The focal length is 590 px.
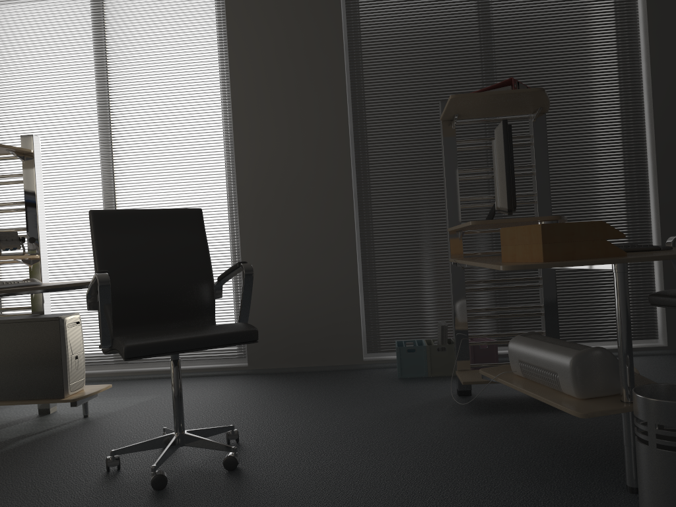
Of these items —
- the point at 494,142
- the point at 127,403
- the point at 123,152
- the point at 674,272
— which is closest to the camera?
the point at 494,142

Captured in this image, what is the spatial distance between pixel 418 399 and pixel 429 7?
263 cm

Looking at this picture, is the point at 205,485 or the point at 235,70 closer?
the point at 205,485

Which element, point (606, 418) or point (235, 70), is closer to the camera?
point (606, 418)

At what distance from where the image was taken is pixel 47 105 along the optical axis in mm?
4342

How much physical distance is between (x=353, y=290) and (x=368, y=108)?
1257 millimetres

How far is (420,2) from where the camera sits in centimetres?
401

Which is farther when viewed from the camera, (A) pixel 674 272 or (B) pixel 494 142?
(A) pixel 674 272

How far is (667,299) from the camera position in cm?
245

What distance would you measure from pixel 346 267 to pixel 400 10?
5.92 ft

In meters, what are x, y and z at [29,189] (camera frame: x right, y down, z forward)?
(-1.72, -0.36, 3.27)

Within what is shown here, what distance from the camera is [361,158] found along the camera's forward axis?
4.05 meters

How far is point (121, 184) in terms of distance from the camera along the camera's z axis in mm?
4174

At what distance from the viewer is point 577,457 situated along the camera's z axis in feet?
7.01

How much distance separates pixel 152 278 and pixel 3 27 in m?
2.99

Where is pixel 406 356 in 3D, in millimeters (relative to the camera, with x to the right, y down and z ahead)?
(427, 639, 3622)

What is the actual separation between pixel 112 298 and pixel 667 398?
201 centimetres

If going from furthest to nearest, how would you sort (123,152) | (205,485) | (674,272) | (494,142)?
(123,152) → (674,272) → (494,142) → (205,485)

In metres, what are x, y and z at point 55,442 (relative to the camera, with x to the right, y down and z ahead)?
(-1.31, 0.88, 2.72)

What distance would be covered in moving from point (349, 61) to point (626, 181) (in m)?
2.04

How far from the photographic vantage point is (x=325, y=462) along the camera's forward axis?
7.36ft

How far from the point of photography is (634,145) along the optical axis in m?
3.91

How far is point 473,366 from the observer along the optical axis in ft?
10.2
